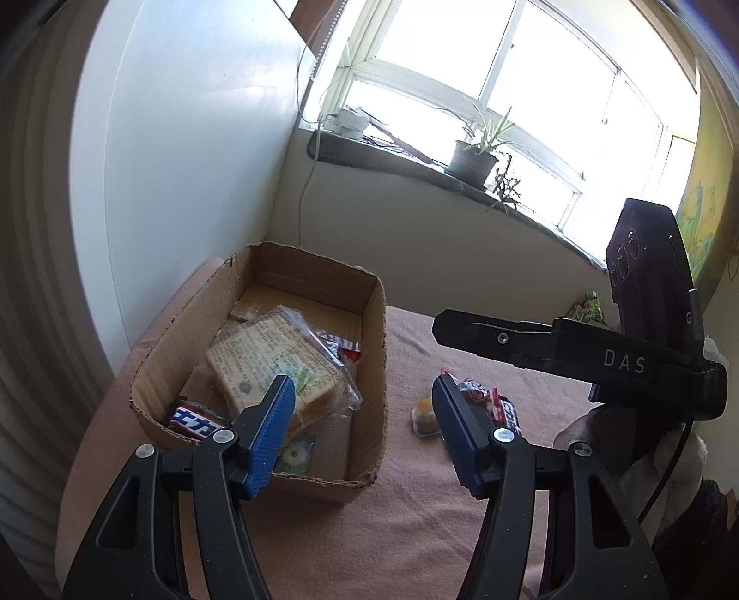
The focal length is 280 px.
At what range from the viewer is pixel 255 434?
76 mm

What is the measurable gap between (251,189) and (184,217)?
25.1 cm

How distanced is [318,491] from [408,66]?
64.54 inches

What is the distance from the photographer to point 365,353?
0.958 feet

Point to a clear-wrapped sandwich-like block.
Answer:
(273,365)

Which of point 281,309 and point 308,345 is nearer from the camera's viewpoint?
point 308,345

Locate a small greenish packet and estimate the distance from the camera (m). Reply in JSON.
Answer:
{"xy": [296, 455], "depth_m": 0.191}

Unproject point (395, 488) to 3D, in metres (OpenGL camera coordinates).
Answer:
(0.025, -0.149, -0.198)

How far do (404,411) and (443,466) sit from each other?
0.07 m

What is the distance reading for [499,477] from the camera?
2.37 inches

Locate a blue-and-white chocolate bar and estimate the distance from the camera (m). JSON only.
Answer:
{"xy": [196, 423], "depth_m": 0.163}

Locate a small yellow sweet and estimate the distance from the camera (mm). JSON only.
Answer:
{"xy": [425, 418], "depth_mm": 261}

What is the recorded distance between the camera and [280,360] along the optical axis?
7.80 inches

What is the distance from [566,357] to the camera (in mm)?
87

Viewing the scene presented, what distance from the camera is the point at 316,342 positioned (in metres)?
0.21

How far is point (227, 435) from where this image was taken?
7.3 centimetres

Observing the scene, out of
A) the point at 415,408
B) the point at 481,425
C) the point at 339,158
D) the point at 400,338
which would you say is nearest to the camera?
the point at 481,425

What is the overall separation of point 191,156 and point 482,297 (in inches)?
35.59

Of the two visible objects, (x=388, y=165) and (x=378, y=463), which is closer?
(x=378, y=463)

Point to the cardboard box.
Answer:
(377, 322)

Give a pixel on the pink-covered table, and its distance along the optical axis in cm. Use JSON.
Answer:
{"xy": [416, 508], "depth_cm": 18.7}

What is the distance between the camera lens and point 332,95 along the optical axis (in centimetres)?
109.3

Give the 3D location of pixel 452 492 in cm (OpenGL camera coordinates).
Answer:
(7.9, -16.6, -20.7)
